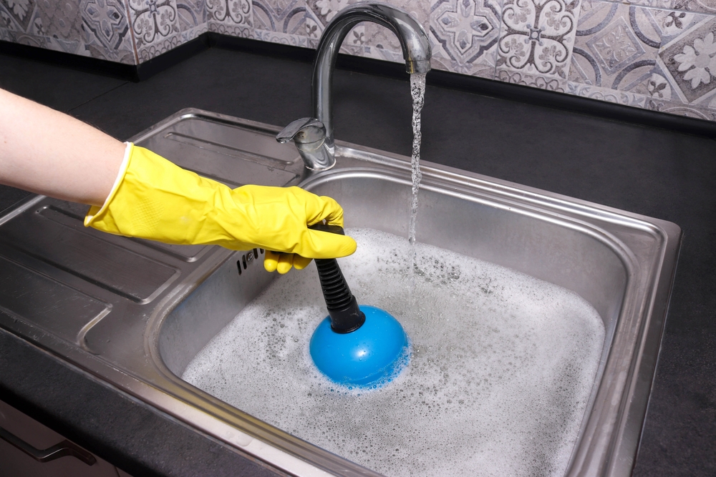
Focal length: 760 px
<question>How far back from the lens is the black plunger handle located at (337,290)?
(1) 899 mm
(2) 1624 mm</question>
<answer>1</answer>
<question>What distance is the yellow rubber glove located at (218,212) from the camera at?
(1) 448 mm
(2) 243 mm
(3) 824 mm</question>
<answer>3</answer>
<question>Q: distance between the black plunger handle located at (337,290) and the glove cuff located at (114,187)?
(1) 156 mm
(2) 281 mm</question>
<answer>2</answer>
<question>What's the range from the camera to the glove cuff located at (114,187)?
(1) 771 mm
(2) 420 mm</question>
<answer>1</answer>
